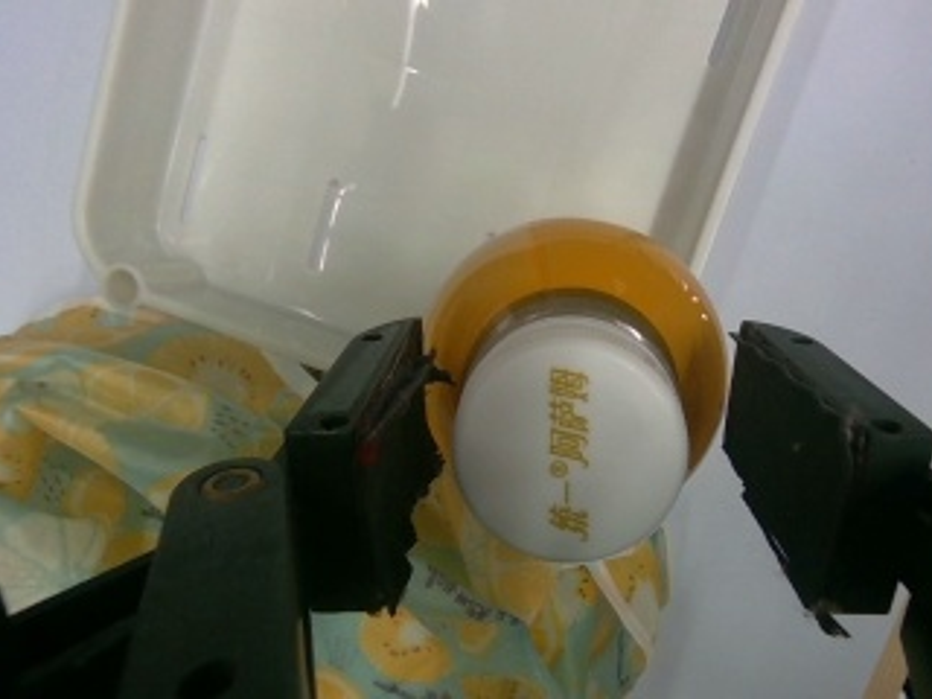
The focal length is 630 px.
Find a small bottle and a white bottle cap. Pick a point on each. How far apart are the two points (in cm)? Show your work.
Small bottle: pixel (575, 333), depth ~ 8.4 cm
White bottle cap: pixel (569, 432), depth ~ 8.7 cm
Gap in the image plane ~ 1.4 cm
Depth gap = 8.7 - 8.4 = 0.3 cm
Distance = sqrt(gap in the image plane**2 + depth gap**2) = sqrt(1.4**2 + 0.3**2) = 1.4 cm
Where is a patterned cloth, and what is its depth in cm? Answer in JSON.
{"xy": [83, 409], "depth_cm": 14.7}
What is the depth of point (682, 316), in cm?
10.7
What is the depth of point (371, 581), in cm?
7.9
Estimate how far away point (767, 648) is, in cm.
25.8
